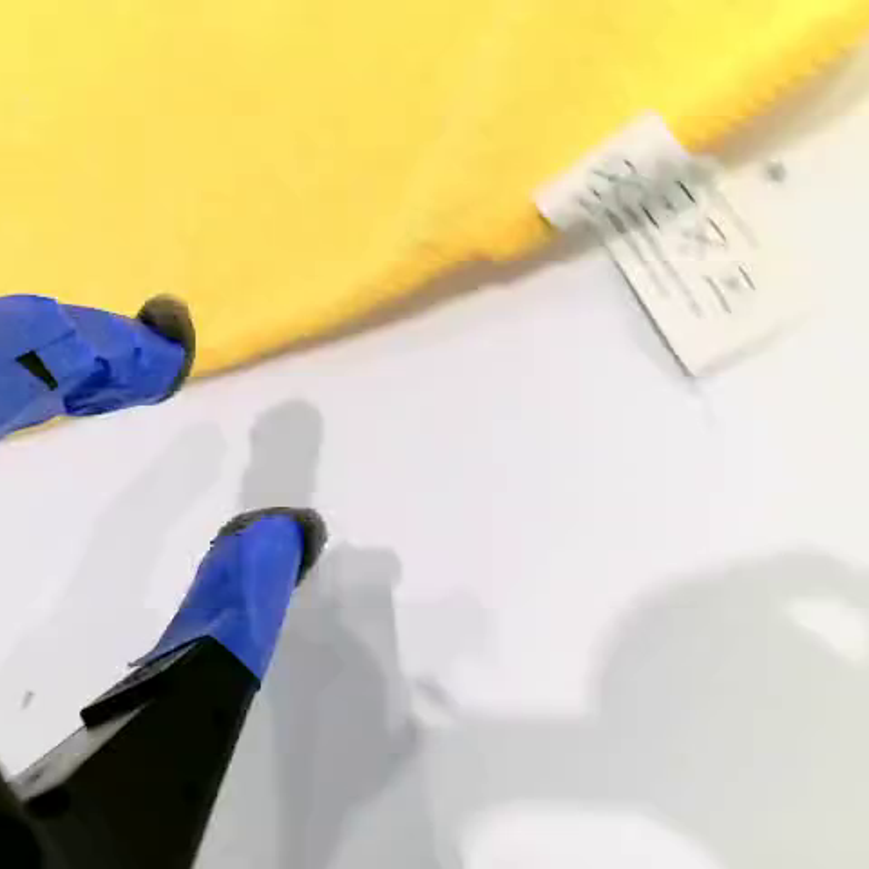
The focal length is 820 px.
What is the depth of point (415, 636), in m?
0.171
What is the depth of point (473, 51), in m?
0.177
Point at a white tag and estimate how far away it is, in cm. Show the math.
Location: (659, 207)
Edges: (596, 153), (766, 336)
Size in the image = sqrt((766 - 596)**2 + (336 - 153)**2) = 250 px
Physical size ~ 4.8 cm
Depth = focal length * physical size / size in the image = 820 * 4.8 / 250 = 15.7 cm
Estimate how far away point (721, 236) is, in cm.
15.9
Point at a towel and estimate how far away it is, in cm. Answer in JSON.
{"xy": [277, 163], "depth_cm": 19.9}
